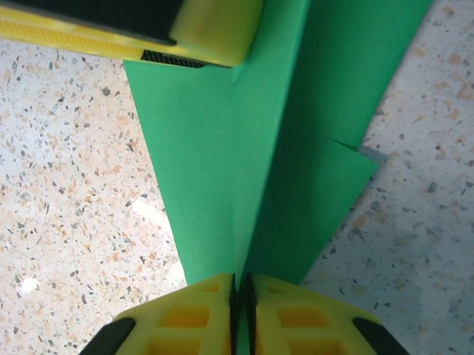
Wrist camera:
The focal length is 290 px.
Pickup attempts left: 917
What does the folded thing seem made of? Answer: It seems to be made of paper.
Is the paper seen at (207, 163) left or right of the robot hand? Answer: Left.
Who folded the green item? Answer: I can't tell from the photo who folded it.
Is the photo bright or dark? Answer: Fairly bright
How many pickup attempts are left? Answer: There are 917 pickup attempts left.
